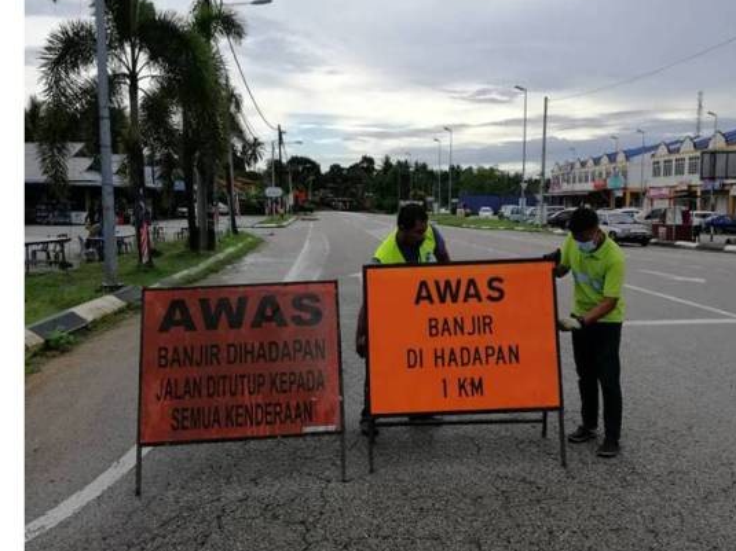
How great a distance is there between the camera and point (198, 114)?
54.9 ft

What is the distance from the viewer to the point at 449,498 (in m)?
3.98

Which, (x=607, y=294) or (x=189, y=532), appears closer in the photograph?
(x=189, y=532)

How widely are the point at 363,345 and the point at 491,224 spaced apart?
51008mm

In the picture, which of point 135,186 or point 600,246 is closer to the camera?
point 600,246

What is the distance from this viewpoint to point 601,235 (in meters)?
4.71

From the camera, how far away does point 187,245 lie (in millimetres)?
23606

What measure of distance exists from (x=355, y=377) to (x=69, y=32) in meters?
12.3

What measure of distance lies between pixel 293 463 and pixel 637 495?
7.02 ft

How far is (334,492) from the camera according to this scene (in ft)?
13.4

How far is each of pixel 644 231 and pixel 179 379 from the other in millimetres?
29743

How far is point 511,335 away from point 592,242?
0.84 metres

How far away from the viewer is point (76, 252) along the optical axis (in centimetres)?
2219

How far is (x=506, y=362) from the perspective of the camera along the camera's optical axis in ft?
15.2

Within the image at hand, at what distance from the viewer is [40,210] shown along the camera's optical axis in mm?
42218

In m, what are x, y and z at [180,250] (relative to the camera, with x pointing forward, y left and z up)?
(22.03, 5.96, 0.79)

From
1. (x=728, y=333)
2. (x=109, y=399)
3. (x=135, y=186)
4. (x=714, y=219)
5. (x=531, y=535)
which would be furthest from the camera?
(x=714, y=219)

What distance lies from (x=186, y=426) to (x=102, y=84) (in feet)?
31.1

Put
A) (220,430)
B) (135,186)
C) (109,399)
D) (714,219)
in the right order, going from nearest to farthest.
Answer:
1. (220,430)
2. (109,399)
3. (135,186)
4. (714,219)

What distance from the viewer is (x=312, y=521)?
12.3 ft

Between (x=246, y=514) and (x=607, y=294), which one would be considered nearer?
(x=246, y=514)

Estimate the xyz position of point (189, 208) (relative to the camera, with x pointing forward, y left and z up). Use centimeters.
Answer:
(2155, 558, 210)

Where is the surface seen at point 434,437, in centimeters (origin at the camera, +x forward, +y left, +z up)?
(502, -48, -118)
